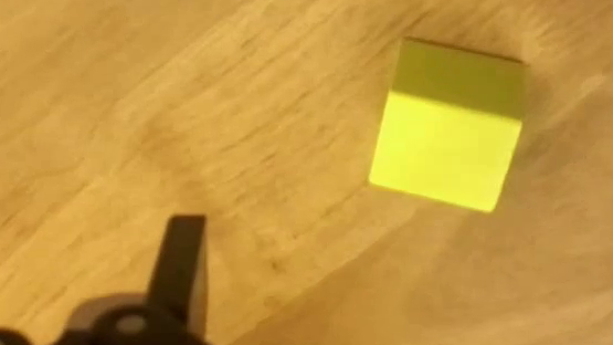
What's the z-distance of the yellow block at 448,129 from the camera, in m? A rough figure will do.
0.21 m
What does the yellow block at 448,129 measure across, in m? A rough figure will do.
0.04 m
